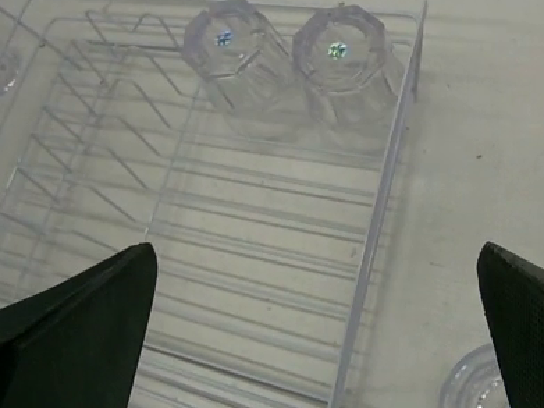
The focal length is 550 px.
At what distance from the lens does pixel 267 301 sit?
0.435 meters

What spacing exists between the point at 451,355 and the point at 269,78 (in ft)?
0.771

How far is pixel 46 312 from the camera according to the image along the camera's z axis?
0.338 feet

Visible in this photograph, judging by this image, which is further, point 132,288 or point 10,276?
point 10,276

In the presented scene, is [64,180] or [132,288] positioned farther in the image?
[64,180]

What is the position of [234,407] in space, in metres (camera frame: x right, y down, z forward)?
(-0.027, 0.152, 0.421)

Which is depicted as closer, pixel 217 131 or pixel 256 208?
pixel 256 208

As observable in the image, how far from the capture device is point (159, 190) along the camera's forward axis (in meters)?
0.502

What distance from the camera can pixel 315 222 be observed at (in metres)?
0.440

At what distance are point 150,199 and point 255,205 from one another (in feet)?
0.336

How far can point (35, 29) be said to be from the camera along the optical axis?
2.064 ft

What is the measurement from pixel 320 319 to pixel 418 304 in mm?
74

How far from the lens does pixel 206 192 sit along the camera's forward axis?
48.4 cm

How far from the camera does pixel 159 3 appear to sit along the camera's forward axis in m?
0.573

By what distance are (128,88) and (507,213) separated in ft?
1.230

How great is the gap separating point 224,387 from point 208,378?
0.053ft

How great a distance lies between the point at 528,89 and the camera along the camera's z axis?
408 mm

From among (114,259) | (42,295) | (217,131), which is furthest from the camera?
(217,131)

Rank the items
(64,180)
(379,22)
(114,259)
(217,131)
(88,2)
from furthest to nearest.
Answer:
(88,2)
(64,180)
(217,131)
(379,22)
(114,259)

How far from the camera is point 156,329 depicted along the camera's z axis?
18.20 inches

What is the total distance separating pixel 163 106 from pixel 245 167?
11.4 cm

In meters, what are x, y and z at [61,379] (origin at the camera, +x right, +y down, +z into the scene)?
(-0.038, 0.032, 0.104)

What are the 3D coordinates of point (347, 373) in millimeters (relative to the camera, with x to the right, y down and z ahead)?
(55, 122, 398)
